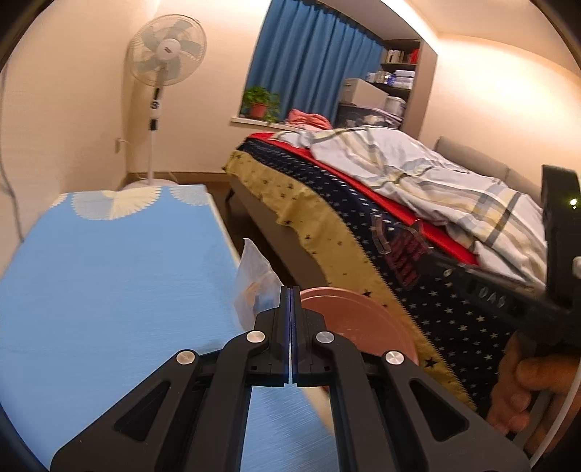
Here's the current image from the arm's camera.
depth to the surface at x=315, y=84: 200.1 centimeters
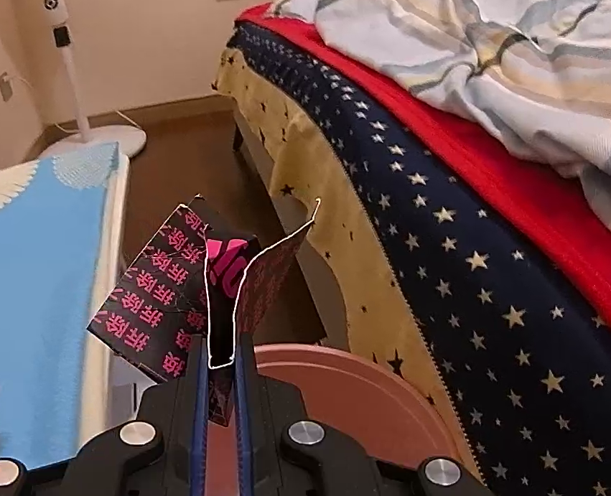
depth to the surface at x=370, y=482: 6.8 centimeters
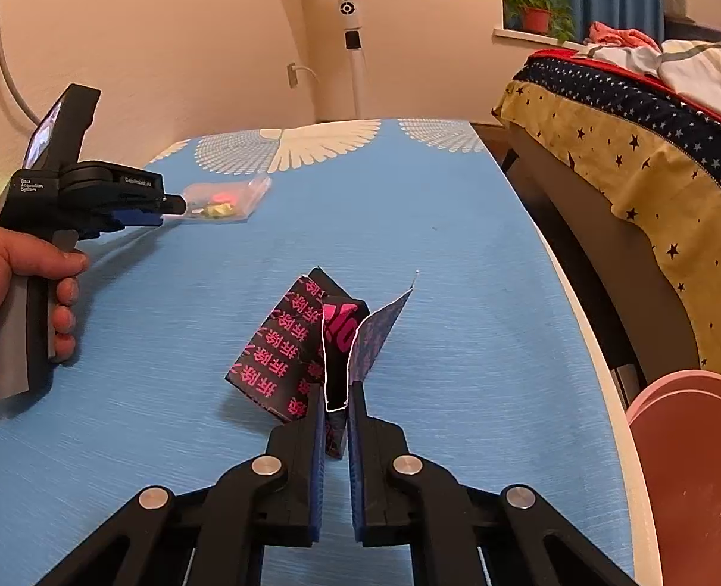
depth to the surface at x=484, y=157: 34.9 centimeters
